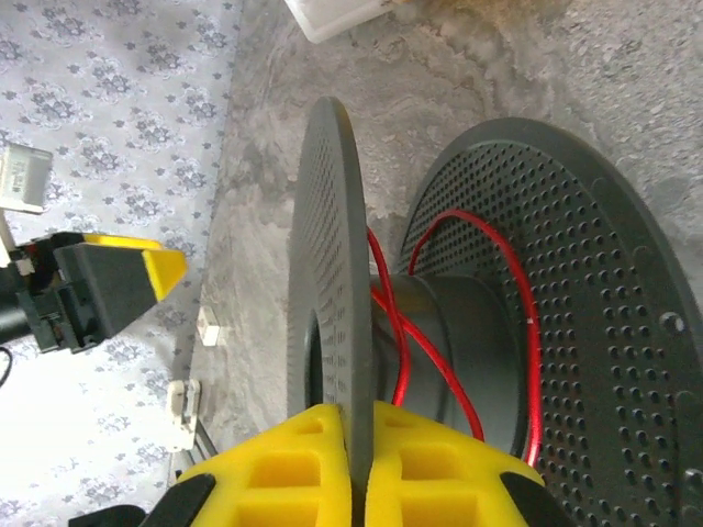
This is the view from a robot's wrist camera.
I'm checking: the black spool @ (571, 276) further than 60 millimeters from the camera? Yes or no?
yes
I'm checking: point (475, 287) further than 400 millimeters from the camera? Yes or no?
no
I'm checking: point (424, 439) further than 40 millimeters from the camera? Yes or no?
yes
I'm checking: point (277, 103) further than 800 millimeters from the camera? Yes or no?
no
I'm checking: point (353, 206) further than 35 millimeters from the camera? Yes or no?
yes
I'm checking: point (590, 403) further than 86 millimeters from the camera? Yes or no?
yes
